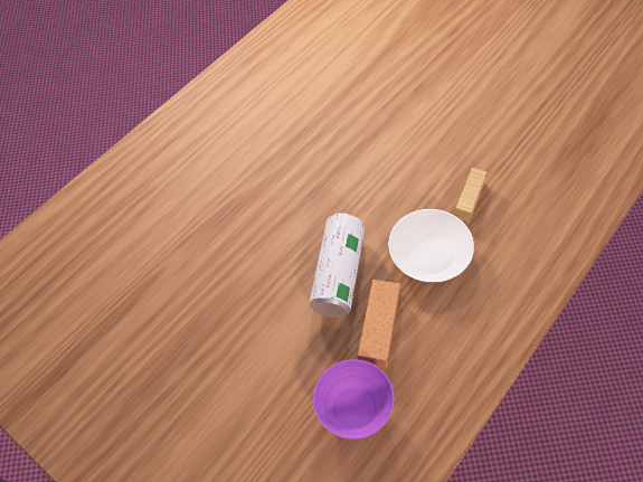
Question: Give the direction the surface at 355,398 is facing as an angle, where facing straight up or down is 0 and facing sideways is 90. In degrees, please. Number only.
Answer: 0

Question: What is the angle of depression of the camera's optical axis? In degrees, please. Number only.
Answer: 59

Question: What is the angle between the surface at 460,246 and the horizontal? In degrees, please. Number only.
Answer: 38

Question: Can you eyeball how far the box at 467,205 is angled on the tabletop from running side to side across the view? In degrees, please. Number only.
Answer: 66

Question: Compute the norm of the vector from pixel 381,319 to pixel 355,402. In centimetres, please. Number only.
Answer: 11

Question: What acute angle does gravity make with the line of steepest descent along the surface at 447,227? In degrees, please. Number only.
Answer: 50

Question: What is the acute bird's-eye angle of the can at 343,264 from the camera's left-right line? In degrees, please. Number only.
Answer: 80

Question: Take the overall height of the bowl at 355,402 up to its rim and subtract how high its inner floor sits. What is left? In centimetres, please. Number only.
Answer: 4

